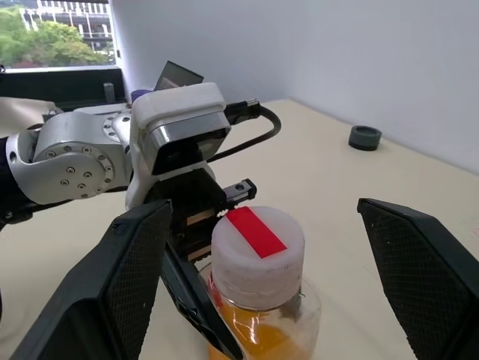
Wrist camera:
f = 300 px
Does the white cap seen at column 257, row 254 have a width larger than 2 centimetres? Write 1 for yes and 0 for no.

1

Along the viewing direction, how far away is the white cap seen at column 257, row 254? Round it.

It's roughly 11 centimetres from the lens.

